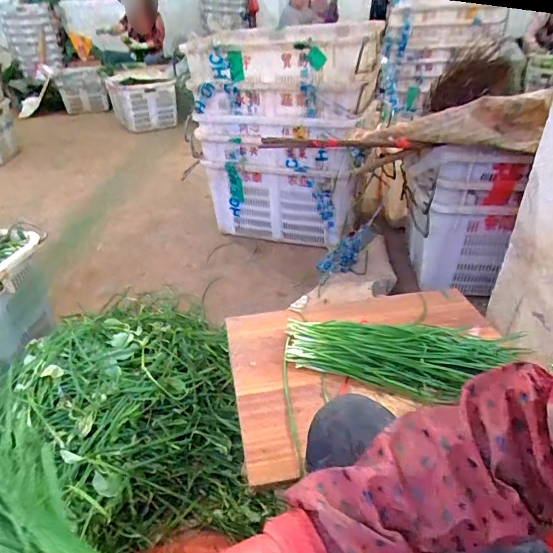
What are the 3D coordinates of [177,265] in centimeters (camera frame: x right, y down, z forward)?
(-37.3, -4.0, 157.2)

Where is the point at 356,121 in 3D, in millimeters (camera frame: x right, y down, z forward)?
(258, -497, 1345)

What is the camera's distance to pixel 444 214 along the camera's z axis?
1192 millimetres

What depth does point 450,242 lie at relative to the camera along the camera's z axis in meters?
1.256

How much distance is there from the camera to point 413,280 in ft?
5.158

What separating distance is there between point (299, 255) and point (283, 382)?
987 mm

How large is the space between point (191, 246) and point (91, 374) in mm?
833

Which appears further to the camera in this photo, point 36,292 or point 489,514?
point 36,292

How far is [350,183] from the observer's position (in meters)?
1.481

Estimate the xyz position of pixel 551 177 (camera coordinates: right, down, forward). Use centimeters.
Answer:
(60.6, -21.9, 92.2)

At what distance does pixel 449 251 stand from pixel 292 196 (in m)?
0.609

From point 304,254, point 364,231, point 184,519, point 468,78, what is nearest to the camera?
point 184,519

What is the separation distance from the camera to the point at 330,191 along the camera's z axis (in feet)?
5.027

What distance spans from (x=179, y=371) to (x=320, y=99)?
3.172ft

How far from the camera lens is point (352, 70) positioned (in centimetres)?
127.8

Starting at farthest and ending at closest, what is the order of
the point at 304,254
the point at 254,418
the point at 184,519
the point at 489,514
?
the point at 304,254, the point at 184,519, the point at 254,418, the point at 489,514

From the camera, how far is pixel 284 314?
2.936ft

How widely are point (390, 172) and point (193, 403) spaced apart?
110.6 centimetres

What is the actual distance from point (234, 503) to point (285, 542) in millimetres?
615

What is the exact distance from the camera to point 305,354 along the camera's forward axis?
779 mm

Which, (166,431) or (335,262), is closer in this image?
(166,431)

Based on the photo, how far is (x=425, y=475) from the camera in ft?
1.063

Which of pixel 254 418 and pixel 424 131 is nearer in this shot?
pixel 254 418
